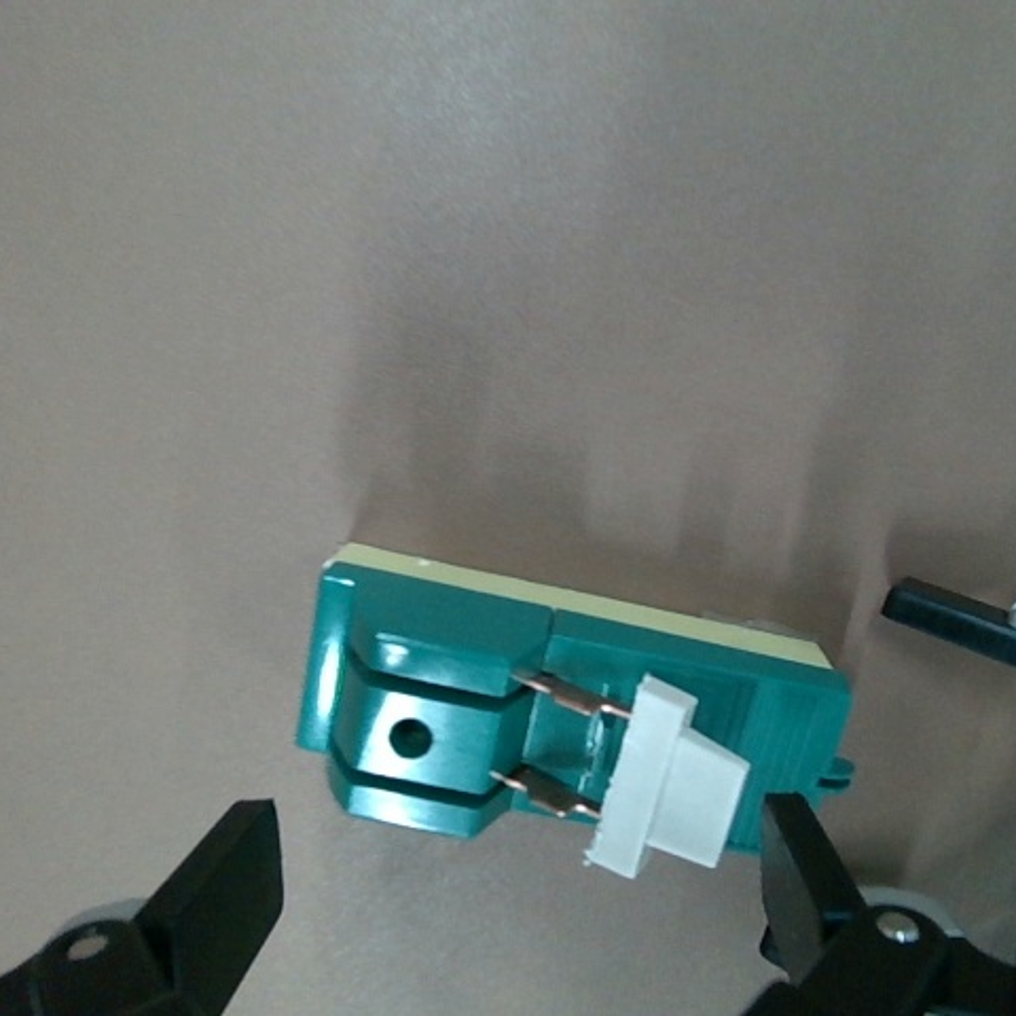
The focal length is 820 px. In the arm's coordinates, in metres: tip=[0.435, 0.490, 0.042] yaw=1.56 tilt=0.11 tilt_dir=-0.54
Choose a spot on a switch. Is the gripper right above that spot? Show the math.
Switch: at (530, 710)
Spot straight below the gripper: (524, 799)
Offset right in the picture ≈ 0.001 m
Offset up in the picture ≈ 0.017 m
Picture right, in the arm's axes = (cos(yaw), sin(yaw)) = (cos(1.56), sin(1.56)) = (0.011, 1.000)
Picture up, in the arm's axes = (-sin(yaw), cos(yaw)) = (-1.000, 0.011)
Move = offset right · picture right + offset up · picture up = 0.001 · (0.011, 1.000) + 0.017 · (-1.000, 0.011) = (-0.017, 0.001) m
Goal = tip + move = (0.435, 0.490) + (-0.017, 0.001) = (0.418, 0.491) m
Distance to move = √((-0.017)² + 0.001²) = 0.017 m
Lined up (within 0.02 m)? 0.017 < 0.02, so yes
